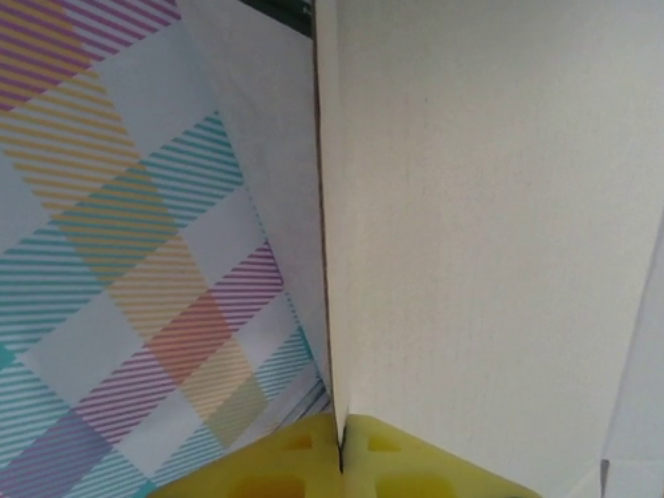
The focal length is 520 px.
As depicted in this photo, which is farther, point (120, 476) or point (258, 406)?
point (258, 406)

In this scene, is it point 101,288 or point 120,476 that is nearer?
point 101,288

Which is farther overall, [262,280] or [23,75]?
[262,280]

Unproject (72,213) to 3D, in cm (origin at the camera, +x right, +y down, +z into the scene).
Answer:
(-21.1, -2.9, 42.3)

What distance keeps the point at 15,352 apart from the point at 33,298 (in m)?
0.049

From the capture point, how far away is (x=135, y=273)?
49.3 centimetres

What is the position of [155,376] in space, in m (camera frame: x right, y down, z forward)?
(-0.191, 0.137, 0.564)

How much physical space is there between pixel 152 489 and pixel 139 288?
0.937 ft

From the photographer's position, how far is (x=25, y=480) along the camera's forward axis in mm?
487

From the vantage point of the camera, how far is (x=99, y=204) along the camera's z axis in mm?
437

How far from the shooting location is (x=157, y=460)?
24.35 inches

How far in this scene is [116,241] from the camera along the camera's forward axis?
464mm

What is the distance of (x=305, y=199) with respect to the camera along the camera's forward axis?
46.7 cm

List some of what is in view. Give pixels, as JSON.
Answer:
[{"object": "whitish sheet", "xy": [512, 191]}]

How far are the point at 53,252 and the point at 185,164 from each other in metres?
0.136

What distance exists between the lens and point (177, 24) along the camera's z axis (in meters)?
0.425

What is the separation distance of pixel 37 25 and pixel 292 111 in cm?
18.2

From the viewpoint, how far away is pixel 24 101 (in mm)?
364
